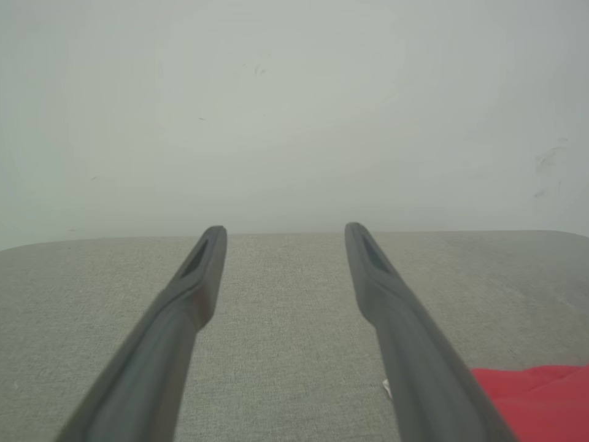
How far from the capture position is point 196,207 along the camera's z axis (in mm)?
635

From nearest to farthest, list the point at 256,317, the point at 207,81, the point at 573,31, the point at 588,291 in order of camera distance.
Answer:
the point at 256,317, the point at 588,291, the point at 207,81, the point at 573,31

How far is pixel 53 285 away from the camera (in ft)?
1.138

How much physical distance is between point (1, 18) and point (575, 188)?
4.314 feet

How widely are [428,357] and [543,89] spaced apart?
2.835 feet

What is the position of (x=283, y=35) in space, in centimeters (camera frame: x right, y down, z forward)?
(-2.0, -33.1, 52.2)

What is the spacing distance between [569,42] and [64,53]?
1.005 meters

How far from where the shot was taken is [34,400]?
0.224 meters

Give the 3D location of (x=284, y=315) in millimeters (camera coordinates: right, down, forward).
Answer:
(-9, 97, 315)

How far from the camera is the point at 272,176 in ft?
2.067

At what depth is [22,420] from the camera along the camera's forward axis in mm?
211

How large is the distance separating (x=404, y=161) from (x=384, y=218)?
5.62 inches

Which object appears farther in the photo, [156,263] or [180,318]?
[156,263]

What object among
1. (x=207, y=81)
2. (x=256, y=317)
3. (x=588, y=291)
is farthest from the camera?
(x=207, y=81)

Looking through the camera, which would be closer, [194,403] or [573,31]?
[194,403]

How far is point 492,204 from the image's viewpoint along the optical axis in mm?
765

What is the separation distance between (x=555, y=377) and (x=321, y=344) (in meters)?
0.205

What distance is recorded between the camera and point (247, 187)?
63.2 cm

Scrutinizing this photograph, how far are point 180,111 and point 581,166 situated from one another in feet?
3.304

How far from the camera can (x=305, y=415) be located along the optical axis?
0.742ft

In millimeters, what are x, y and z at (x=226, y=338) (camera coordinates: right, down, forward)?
(-63, 108, 284)

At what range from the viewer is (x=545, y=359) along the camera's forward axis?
277 mm
